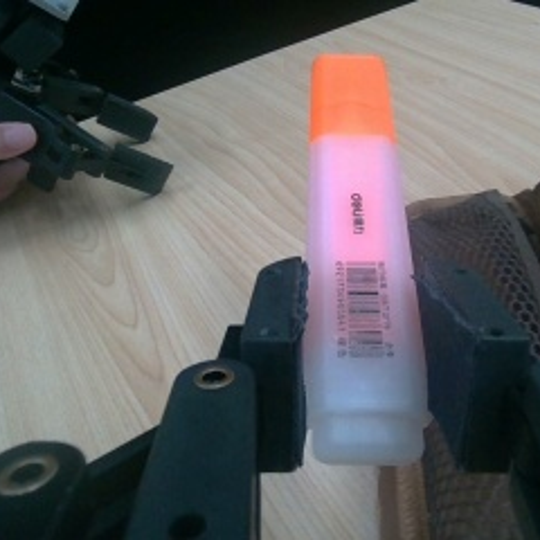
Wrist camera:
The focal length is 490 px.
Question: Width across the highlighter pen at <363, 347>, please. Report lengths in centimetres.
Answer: 2.4

